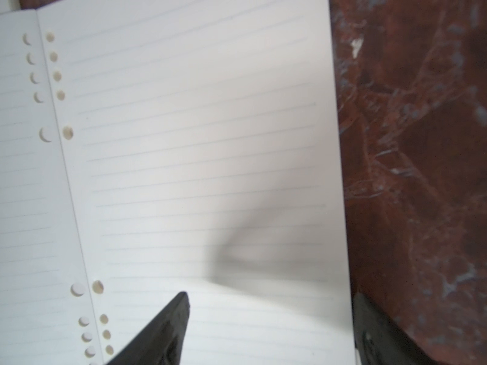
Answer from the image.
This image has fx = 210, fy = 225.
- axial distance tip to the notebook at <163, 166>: 3.4 cm
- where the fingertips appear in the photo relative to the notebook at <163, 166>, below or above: Below
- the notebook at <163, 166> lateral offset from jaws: Left: 5.5 cm
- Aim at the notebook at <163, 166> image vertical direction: Up
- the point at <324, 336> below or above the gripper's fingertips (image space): Below
